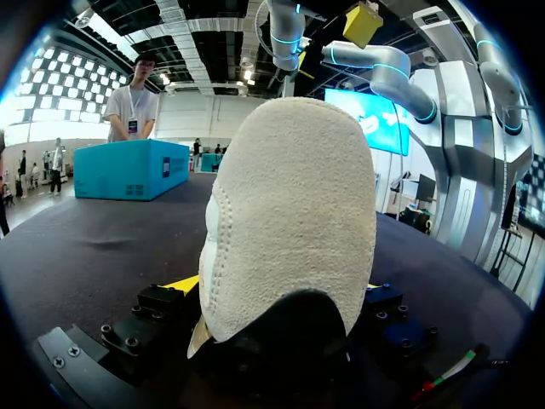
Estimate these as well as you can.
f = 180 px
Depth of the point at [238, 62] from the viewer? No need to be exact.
From where the picture was taken, the point at [238, 62] is about 4.3 metres away.

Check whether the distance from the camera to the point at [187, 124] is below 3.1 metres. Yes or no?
No

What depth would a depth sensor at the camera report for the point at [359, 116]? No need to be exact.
Relative to the camera, the point at [359, 116] sits at a depth of 1.6 metres.

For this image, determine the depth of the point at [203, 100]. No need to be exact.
The point at [203, 100] is at a depth of 5.9 metres.

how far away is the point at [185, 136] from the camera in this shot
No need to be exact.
From the viewpoint of this photo, the point at [185, 136] is 6.0 metres away.

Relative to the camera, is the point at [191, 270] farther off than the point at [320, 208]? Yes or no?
Yes

